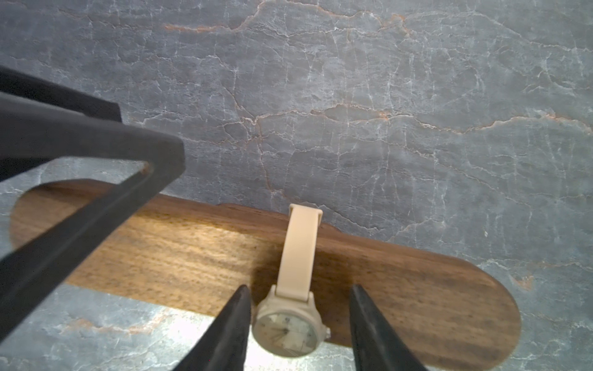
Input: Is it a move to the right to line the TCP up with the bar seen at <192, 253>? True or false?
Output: false
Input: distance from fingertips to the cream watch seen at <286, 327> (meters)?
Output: ~0.015 meters
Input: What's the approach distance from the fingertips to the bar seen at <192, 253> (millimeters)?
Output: ~10 millimeters
